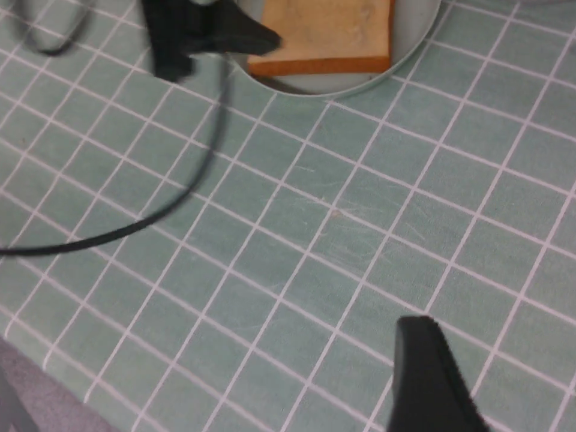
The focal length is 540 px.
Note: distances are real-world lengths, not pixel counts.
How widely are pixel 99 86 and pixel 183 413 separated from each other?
1.036ft

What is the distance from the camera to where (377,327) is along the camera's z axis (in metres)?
0.376

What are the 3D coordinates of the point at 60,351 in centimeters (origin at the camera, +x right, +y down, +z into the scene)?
(-18.2, 10.8, 43.6)

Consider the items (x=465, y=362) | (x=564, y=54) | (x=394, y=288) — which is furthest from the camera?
(x=564, y=54)

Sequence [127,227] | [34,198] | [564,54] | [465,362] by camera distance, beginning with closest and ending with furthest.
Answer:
[465,362]
[564,54]
[127,227]
[34,198]

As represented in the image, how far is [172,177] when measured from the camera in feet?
1.530

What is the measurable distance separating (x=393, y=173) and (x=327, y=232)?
2.68 inches

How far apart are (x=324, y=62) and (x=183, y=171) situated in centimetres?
14.8

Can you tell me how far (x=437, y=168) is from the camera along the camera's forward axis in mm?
406

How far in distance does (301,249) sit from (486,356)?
0.485ft

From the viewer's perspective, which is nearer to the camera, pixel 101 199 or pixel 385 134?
pixel 385 134

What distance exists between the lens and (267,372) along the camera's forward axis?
38.5 cm

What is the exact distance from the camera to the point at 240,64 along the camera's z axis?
470 millimetres

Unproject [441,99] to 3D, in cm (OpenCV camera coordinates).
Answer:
(12.0, -9.1, 42.6)

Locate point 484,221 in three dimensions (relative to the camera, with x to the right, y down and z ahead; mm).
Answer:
(138, 4, 383)

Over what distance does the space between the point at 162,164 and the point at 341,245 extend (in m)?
0.177

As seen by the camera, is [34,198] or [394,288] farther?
[34,198]

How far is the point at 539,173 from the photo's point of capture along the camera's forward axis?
38.5cm

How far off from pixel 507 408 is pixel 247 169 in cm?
25.8

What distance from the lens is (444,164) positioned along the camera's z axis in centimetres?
40.6

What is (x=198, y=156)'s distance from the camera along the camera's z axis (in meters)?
0.467

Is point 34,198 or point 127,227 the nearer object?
point 127,227

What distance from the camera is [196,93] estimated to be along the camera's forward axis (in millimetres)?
492
